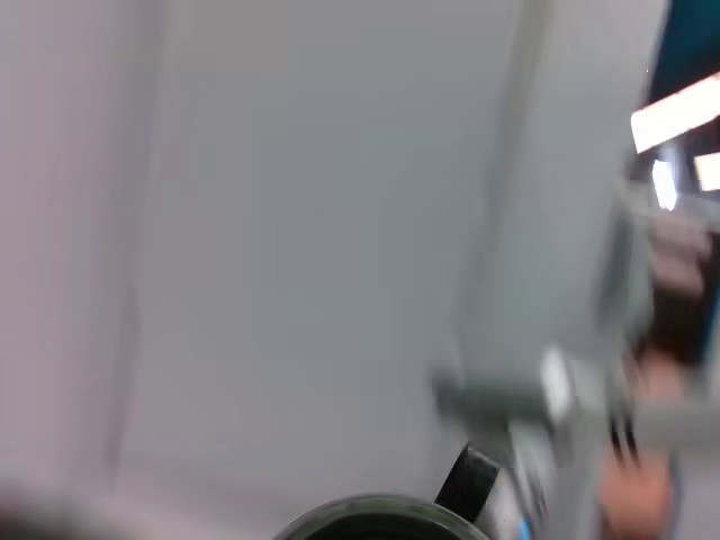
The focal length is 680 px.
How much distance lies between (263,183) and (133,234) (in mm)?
176

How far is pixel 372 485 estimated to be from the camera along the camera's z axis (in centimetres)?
88.2

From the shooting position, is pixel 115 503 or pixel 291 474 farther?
pixel 291 474

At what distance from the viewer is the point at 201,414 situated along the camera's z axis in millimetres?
888

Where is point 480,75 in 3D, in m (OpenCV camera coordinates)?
(0.150, -0.234, 0.810)

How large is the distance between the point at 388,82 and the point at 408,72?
0.026 m

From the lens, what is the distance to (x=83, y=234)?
0.755 metres

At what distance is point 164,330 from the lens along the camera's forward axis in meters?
0.878

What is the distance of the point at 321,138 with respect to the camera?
831mm

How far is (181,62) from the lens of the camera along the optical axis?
2.711ft

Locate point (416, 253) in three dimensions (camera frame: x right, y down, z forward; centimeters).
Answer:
(7.9, -2.6, 84.4)

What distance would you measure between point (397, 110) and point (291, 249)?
0.695ft

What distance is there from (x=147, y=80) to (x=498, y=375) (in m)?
0.555

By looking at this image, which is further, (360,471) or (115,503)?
(360,471)

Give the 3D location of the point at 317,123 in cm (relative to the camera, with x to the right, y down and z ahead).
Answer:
(-4.3, -18.3, 82.9)

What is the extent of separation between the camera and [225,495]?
801 millimetres

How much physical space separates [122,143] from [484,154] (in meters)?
0.425

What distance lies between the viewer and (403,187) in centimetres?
83.4

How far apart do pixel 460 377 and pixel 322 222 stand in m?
0.261

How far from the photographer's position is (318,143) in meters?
0.832

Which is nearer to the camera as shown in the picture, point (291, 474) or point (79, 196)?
point (79, 196)
